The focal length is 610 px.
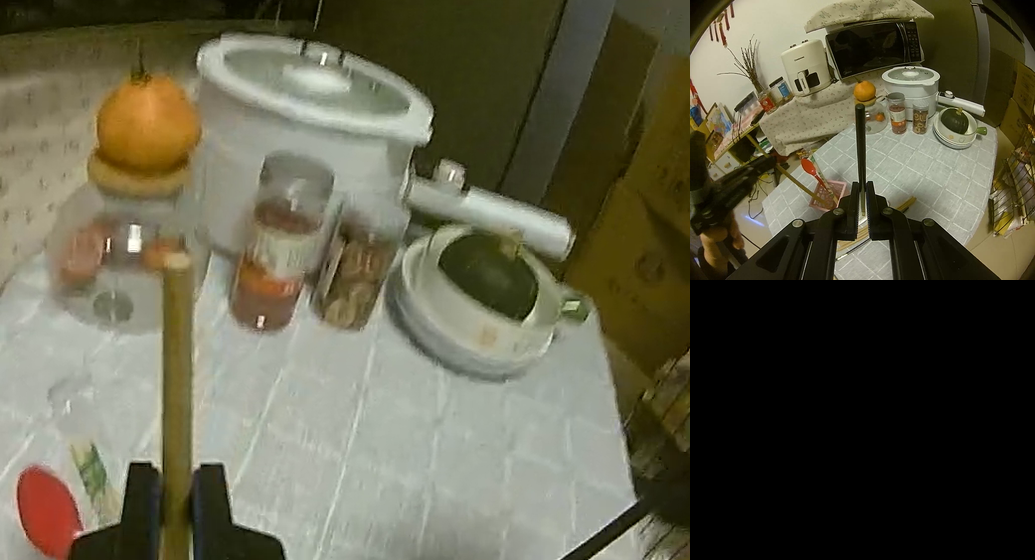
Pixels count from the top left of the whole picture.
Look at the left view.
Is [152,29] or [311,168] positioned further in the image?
[152,29]

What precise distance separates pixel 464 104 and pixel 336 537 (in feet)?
2.202

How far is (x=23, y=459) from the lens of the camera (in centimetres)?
34.7

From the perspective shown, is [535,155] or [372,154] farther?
[535,155]

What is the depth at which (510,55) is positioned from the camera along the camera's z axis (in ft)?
2.633

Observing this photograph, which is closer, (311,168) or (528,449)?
(311,168)

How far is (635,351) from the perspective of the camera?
123.2 cm

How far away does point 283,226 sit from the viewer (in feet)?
1.570

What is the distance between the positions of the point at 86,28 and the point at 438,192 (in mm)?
394

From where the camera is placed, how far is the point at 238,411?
1.474 feet

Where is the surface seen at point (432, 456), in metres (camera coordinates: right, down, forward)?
(0.075, 0.138, 0.478)

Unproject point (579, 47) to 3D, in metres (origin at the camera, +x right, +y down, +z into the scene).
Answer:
(0.329, -0.306, 0.737)

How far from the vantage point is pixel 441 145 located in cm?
91.6

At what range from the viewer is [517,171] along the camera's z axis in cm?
85.0

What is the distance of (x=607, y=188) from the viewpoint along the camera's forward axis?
1.229 meters

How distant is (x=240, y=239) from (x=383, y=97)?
0.207 m

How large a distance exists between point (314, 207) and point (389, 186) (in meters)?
0.120
